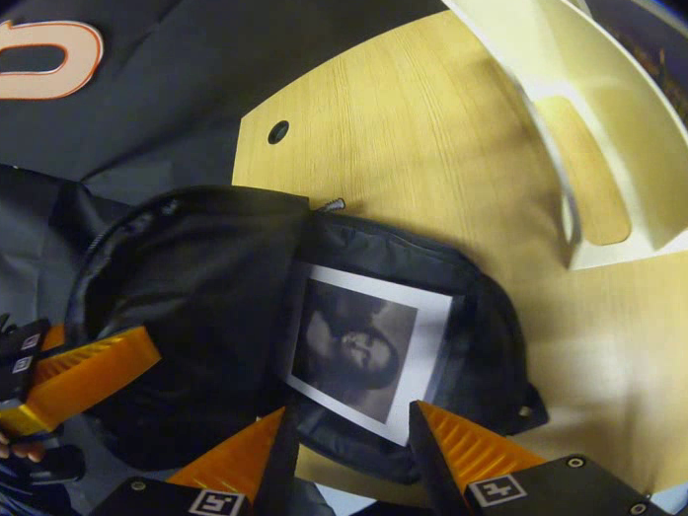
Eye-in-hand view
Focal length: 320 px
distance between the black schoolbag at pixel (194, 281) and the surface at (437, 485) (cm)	20
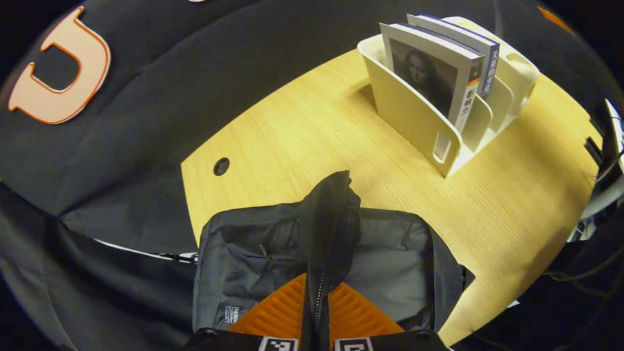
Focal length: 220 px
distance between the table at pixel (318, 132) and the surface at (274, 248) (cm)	30
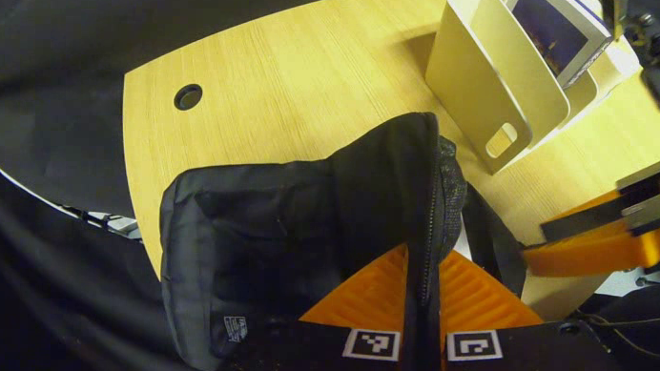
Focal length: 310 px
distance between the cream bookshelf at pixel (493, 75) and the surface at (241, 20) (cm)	49
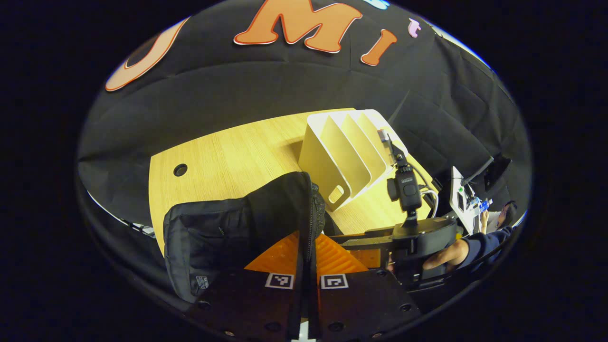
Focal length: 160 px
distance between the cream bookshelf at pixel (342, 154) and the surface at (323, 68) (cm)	41
